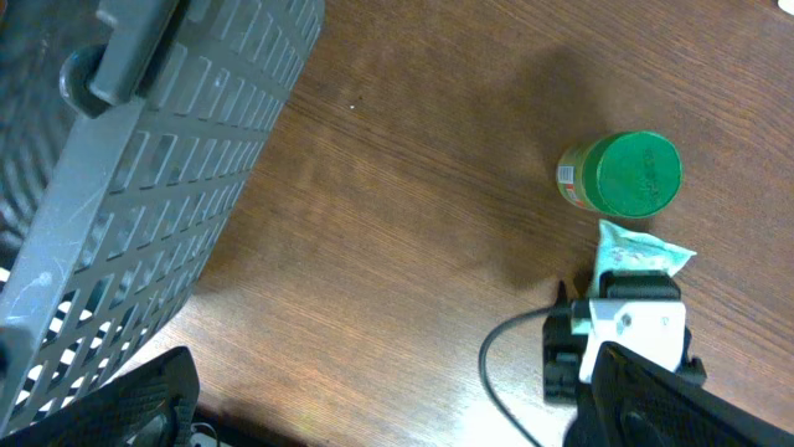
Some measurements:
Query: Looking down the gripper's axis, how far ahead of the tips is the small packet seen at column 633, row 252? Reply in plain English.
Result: It's 0.236 m.
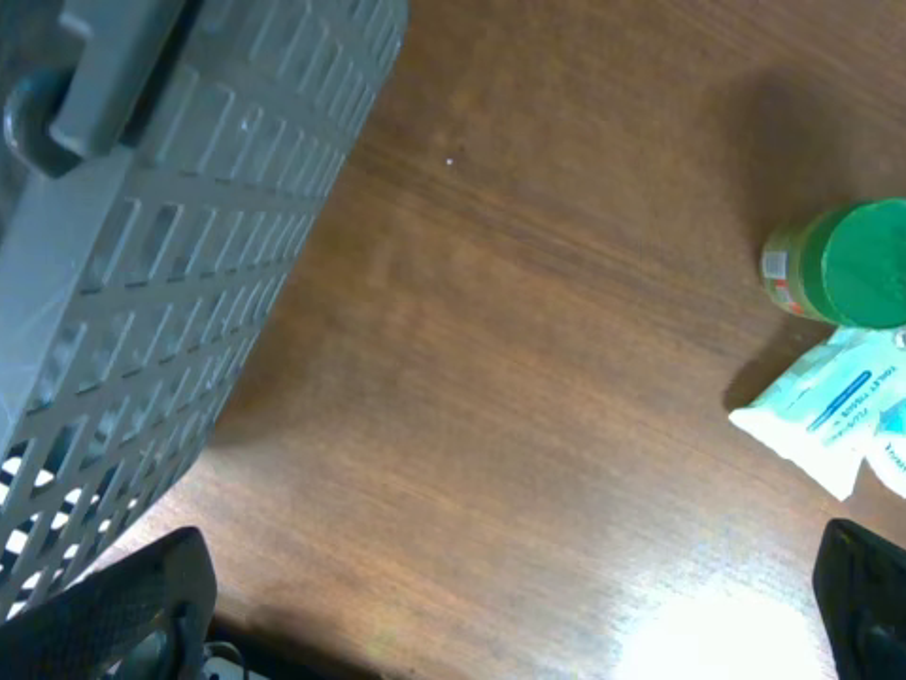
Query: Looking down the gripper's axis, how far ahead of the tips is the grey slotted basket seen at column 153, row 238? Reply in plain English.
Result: It's 0.104 m.
